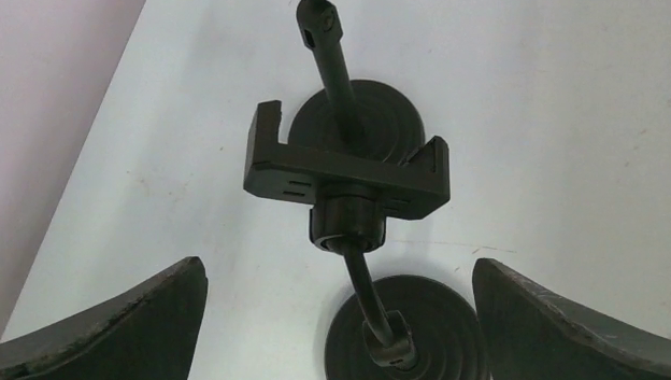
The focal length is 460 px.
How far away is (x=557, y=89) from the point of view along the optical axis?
0.37 m

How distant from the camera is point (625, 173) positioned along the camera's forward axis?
33.5cm

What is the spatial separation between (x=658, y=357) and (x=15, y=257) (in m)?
0.50

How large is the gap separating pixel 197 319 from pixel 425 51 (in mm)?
339

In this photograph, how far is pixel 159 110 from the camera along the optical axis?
44.2cm

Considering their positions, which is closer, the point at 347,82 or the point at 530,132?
the point at 347,82

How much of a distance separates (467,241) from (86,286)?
310 mm

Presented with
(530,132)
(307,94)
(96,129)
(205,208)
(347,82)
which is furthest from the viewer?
(96,129)

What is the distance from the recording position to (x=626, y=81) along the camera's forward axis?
36.4cm

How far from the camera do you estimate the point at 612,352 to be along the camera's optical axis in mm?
73

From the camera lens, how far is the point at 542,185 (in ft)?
1.13

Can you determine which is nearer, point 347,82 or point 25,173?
point 347,82

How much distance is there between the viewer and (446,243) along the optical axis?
33.9 centimetres

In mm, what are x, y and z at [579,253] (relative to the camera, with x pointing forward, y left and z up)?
(318, -171, -45)

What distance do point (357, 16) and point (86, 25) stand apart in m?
0.28

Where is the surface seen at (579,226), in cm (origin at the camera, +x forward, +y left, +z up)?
(32.6, -17.5, -2.6)

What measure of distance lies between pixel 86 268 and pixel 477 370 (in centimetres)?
32.2

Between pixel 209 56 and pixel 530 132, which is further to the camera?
pixel 209 56

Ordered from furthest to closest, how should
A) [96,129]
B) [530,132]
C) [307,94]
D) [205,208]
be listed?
[96,129], [307,94], [205,208], [530,132]

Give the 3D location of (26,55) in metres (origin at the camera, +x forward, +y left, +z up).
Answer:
(0.426, 0.279, 0.121)

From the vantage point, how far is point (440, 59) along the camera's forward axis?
15.97 inches

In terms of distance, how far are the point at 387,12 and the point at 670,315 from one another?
0.33 m

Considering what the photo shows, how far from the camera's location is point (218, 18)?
0.47 metres
